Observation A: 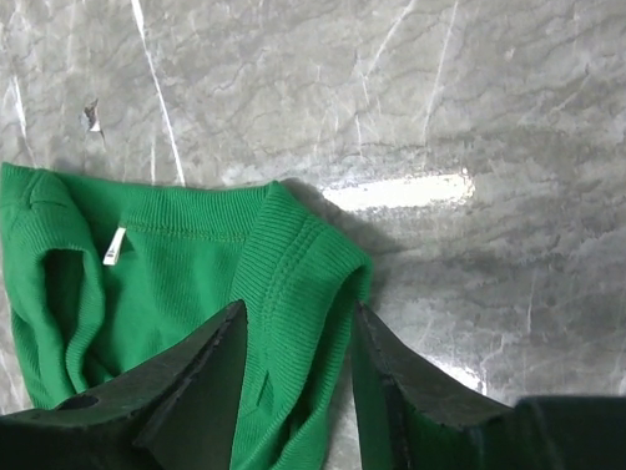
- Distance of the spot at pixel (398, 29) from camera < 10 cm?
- Nope
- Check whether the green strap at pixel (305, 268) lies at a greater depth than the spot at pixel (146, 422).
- Yep
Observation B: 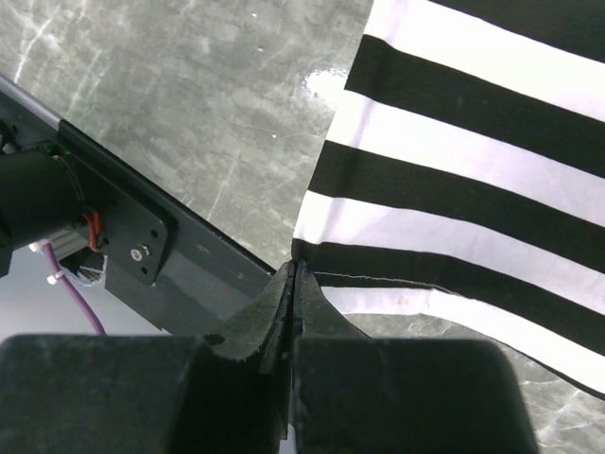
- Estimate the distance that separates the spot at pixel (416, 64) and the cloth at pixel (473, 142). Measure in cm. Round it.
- 4 cm
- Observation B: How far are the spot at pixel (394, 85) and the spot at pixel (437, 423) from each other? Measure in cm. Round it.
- 16 cm
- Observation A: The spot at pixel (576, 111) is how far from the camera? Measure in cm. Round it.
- 15 cm
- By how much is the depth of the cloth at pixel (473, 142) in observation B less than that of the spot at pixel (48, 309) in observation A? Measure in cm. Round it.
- 7 cm
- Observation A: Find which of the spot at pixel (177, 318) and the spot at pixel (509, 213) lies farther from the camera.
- The spot at pixel (177, 318)
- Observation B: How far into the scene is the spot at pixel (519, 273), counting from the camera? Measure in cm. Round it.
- 18 cm
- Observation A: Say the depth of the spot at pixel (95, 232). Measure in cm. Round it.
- 24 cm
